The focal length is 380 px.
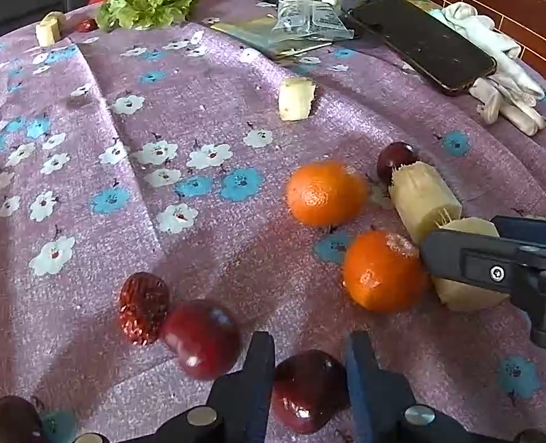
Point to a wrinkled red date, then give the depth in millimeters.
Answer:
(142, 300), 137 millimeters

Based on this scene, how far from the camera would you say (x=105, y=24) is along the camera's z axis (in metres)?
0.38

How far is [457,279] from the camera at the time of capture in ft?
0.41

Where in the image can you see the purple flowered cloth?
(79, 176)

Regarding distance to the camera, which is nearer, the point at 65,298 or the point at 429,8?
the point at 65,298

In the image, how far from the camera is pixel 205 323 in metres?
0.12

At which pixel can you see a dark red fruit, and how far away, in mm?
(309, 394), 109 mm

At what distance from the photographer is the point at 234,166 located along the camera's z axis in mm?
212

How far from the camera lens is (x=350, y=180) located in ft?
0.56

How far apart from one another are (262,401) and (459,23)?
397mm

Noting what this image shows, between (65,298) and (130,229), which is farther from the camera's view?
(130,229)

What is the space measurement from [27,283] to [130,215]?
0.06 m

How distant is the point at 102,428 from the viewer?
0.373 ft

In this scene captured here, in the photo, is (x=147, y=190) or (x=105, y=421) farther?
(x=147, y=190)

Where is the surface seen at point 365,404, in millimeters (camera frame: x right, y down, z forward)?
(20, 41, 77)

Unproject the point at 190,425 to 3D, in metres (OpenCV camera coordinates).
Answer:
(-0.019, 0.043, 0.071)

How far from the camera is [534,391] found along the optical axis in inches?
4.75

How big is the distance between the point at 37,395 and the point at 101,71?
0.933ft

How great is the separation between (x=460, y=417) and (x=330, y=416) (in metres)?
0.05

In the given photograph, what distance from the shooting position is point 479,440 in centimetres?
6.1
